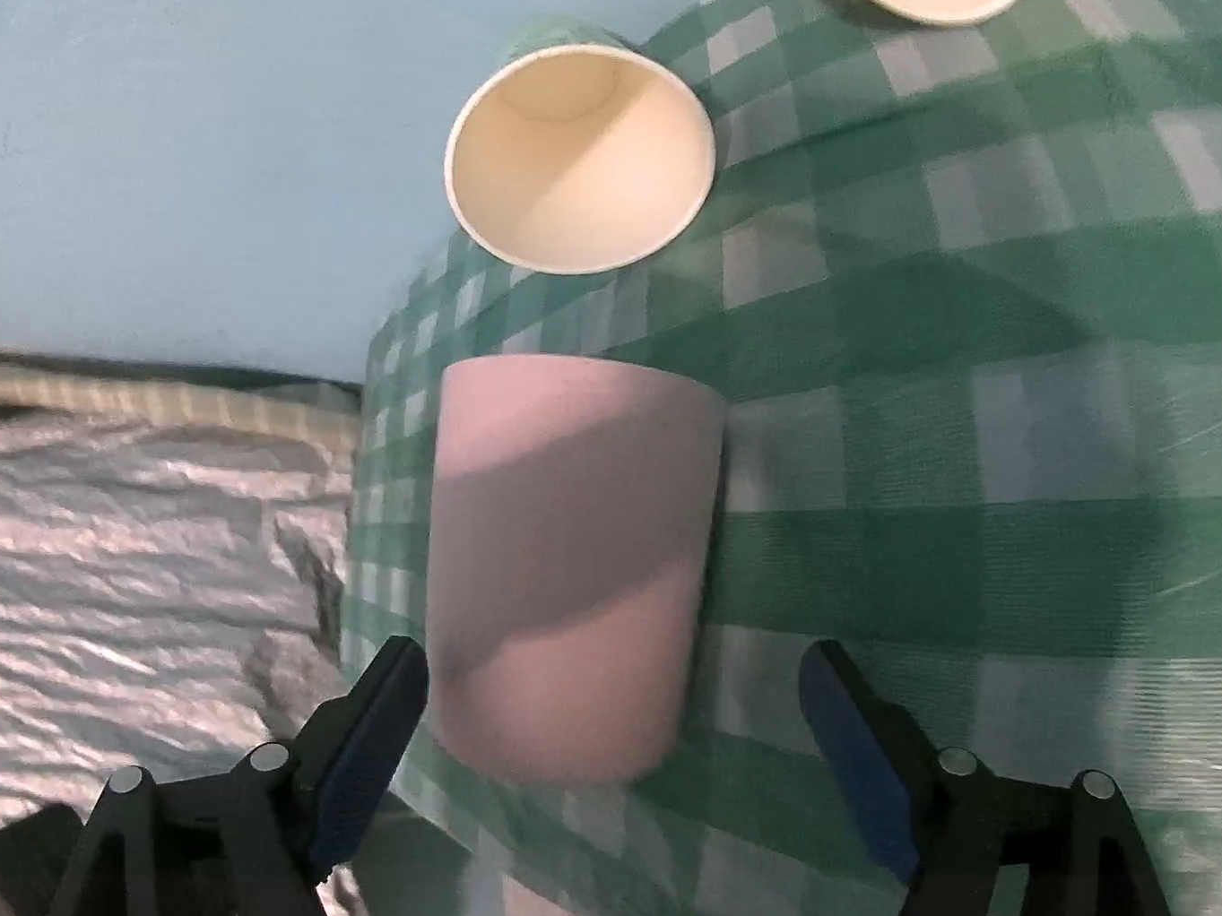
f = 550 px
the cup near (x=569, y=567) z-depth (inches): 5
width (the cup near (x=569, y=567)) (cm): 7
